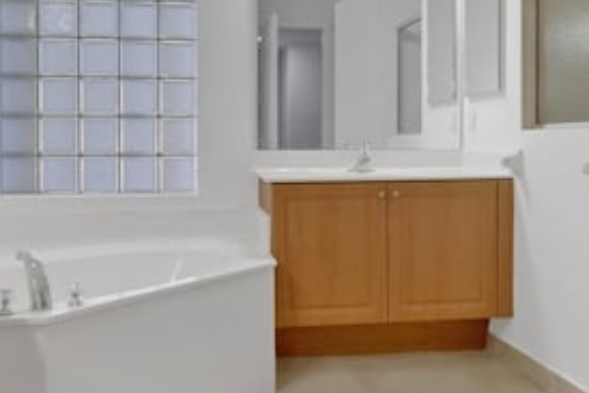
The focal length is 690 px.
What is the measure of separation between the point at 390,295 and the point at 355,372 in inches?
14.0

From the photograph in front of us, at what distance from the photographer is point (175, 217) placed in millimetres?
3418

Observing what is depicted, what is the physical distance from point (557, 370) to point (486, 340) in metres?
0.59

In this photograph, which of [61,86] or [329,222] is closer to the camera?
[329,222]

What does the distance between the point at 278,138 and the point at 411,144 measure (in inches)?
27.6

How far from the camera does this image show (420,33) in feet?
11.9

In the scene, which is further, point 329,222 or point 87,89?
point 87,89

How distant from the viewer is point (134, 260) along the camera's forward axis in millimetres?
3087

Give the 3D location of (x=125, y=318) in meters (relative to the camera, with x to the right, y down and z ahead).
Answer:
(-0.51, 0.37, 2.13)

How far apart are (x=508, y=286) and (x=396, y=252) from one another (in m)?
0.53

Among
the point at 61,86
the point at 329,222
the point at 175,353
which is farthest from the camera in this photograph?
the point at 61,86

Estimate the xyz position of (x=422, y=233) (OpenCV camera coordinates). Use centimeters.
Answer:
(54, 15, 297)

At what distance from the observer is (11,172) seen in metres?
3.42

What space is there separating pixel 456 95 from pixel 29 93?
2.16m

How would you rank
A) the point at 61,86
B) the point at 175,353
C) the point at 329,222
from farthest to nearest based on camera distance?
the point at 61,86, the point at 329,222, the point at 175,353

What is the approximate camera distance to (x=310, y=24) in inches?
137

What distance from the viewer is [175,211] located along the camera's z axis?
3423 millimetres

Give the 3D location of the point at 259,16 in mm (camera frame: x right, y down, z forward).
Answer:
(-179, -911, 3450)

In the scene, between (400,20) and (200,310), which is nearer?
(200,310)

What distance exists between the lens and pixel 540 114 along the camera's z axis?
2.96 metres

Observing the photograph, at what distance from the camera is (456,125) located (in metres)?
3.59

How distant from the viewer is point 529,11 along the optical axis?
116 inches

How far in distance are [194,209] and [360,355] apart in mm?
1060
